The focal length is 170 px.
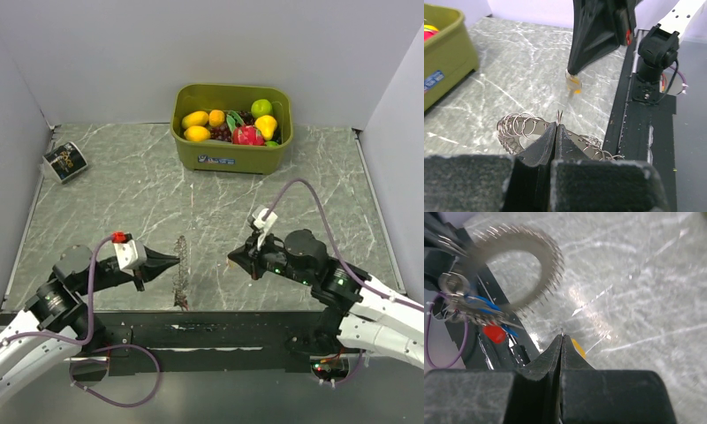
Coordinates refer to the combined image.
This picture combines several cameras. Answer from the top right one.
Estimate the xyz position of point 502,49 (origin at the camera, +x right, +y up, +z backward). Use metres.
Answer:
(-0.240, 0.218, -0.658)

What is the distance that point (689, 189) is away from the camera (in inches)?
13.07

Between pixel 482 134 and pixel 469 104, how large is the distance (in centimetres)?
12.1

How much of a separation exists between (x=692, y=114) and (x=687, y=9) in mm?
248

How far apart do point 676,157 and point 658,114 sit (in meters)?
0.112

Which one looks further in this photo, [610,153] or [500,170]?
[610,153]

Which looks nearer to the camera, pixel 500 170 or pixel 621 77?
pixel 500 170

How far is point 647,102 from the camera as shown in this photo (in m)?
0.461

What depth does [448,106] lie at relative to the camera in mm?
494

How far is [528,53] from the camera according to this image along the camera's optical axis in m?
0.636

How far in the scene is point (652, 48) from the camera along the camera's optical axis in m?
0.411

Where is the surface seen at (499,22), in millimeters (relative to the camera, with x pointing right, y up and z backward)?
(-303, 393, -798)

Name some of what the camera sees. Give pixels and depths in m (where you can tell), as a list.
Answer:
- yellow-headed key (573, 84)
- coil (519, 128): 0.172 m

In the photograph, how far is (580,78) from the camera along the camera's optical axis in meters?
0.543

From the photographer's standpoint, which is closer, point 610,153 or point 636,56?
point 610,153

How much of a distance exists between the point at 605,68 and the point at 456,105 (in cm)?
46.8

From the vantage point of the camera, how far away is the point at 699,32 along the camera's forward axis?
645mm

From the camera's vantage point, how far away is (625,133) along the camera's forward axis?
415mm
